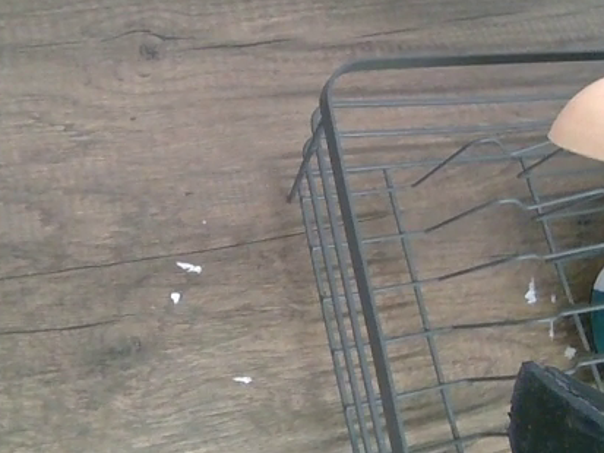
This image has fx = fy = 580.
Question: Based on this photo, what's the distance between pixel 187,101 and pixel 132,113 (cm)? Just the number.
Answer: 3.7

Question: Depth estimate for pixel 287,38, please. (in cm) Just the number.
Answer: 39.8

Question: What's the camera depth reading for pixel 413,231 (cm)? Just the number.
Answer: 38.8

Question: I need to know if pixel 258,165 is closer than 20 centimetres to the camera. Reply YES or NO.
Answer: NO

